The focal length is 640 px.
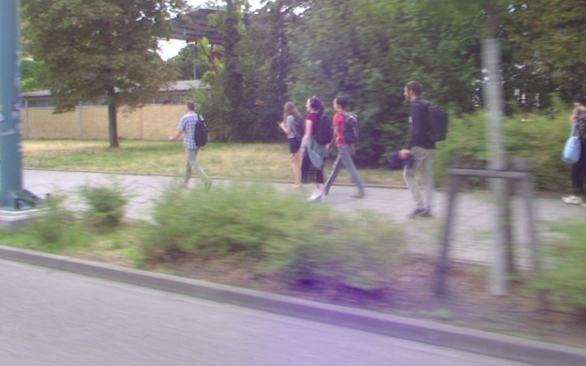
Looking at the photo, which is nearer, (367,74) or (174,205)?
(174,205)

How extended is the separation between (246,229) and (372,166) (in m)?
9.80

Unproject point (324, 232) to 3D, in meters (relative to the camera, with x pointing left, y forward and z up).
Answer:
(-0.29, 5.67, -0.41)

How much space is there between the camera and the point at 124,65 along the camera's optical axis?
23.9 metres

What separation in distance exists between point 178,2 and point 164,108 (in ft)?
42.0

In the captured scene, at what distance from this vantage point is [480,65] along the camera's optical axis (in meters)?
20.5

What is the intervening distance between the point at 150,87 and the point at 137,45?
1.69m

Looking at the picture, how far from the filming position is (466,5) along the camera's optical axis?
16.4 feet

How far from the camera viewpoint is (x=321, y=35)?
17038 millimetres

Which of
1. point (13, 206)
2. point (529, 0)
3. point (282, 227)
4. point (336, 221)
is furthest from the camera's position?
point (13, 206)

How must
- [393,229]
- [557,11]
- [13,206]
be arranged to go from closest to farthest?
1. [393,229]
2. [13,206]
3. [557,11]

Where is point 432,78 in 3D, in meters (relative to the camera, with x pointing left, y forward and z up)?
(-3.44, 15.42, 2.50)

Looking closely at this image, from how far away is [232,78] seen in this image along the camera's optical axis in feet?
96.0

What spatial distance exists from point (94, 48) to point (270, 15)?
7.36 metres

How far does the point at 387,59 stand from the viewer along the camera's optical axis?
1549 cm

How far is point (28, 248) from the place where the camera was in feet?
25.8

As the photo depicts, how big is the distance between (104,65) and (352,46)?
14.5 m

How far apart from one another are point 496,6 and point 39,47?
22.8 meters

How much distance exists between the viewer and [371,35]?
50.9 feet

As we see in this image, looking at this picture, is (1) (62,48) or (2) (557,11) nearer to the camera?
(2) (557,11)

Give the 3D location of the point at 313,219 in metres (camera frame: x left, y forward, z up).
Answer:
(-0.19, 5.89, -0.31)

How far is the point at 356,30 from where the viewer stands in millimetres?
15665

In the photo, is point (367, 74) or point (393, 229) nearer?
point (393, 229)
